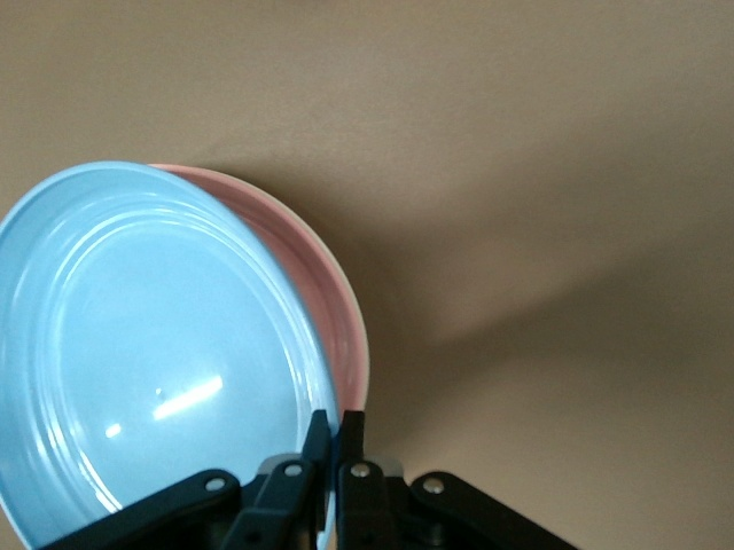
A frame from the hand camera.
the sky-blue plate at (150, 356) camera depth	169mm
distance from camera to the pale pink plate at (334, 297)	200mm
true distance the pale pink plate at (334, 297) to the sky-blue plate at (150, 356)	78mm
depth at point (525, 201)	218mm
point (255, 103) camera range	231mm
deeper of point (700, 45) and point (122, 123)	point (122, 123)
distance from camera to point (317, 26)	218mm
